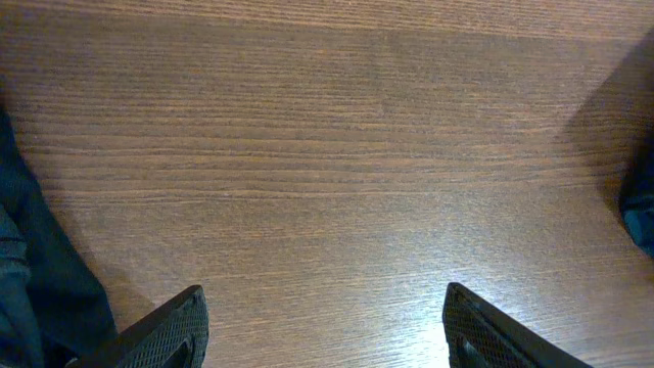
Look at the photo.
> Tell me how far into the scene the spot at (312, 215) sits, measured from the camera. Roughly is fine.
0.21 metres
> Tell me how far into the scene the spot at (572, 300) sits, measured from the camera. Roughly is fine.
0.24 metres
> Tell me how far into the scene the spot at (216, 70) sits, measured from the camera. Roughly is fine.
0.19 metres
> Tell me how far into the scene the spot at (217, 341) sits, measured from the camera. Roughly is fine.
0.20 metres
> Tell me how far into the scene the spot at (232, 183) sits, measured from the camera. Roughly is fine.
0.20 metres
